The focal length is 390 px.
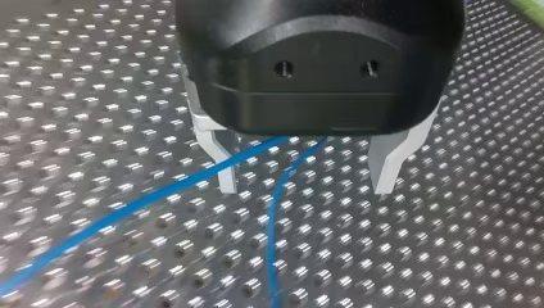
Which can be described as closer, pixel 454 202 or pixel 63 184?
pixel 63 184

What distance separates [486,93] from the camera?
1.323 ft

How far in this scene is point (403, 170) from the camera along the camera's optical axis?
1.000ft

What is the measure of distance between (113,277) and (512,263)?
0.269 m

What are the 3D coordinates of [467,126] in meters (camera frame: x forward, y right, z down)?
(0.359, 0.176, -0.036)

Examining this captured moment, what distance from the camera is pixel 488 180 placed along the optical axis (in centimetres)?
33.1

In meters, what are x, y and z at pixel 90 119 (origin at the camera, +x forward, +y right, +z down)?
(0.252, -0.120, -0.030)

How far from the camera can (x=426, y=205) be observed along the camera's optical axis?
29.1 cm

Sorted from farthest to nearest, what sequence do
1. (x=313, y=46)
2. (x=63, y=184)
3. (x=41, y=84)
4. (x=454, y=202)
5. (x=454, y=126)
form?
(x=454, y=126)
(x=454, y=202)
(x=41, y=84)
(x=63, y=184)
(x=313, y=46)

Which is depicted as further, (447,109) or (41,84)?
(447,109)

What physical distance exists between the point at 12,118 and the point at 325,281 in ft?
0.702

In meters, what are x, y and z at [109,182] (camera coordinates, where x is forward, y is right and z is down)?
(0.231, -0.098, 0.010)

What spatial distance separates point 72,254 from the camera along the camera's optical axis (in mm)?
203

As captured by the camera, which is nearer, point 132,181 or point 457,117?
point 132,181

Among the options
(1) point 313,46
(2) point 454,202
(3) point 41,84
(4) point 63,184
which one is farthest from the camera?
(2) point 454,202

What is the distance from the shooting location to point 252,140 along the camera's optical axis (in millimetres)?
279

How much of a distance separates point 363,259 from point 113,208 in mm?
155

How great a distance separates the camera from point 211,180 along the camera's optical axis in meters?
0.251

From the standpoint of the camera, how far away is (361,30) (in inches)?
2.78

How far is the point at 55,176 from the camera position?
0.735 ft

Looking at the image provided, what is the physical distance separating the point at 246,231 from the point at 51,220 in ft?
0.349

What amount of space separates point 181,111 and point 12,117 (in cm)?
10.2

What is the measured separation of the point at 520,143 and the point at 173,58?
32.2cm
